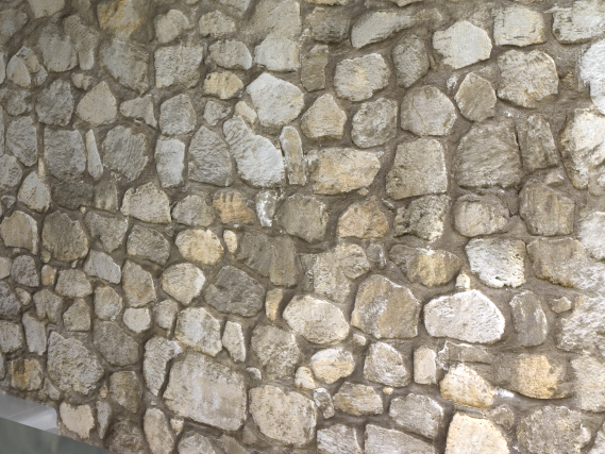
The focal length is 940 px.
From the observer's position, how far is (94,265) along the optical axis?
316cm

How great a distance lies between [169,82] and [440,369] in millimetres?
1184

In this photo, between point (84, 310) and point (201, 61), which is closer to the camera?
point (201, 61)

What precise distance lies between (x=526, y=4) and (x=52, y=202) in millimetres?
1775

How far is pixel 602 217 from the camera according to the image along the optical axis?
87.4 inches

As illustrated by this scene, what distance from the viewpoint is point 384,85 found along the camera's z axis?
248 cm

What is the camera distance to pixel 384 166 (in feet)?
8.27

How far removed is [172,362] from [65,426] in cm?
63

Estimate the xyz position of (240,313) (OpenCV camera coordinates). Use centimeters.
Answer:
(-19, 26, 284)

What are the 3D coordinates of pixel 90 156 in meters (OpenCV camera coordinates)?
(-0.71, -0.24, 3.11)

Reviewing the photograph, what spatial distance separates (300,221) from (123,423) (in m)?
1.05

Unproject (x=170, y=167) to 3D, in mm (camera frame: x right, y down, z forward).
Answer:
(-413, -186, 2918)

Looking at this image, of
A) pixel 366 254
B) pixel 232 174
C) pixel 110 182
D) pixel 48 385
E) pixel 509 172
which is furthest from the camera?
pixel 48 385

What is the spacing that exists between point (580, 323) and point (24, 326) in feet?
6.63

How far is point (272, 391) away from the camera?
2.81 meters

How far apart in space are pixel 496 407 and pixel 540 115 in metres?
0.74

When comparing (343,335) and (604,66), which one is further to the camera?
(343,335)

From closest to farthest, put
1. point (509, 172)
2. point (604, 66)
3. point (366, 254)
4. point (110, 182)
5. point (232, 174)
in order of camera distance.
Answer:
point (604, 66) < point (509, 172) < point (366, 254) < point (232, 174) < point (110, 182)

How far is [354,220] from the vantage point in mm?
2580

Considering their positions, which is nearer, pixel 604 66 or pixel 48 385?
pixel 604 66

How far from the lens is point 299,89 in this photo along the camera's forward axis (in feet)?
8.60

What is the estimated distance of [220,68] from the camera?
2.76 meters

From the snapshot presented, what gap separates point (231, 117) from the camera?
2762 mm
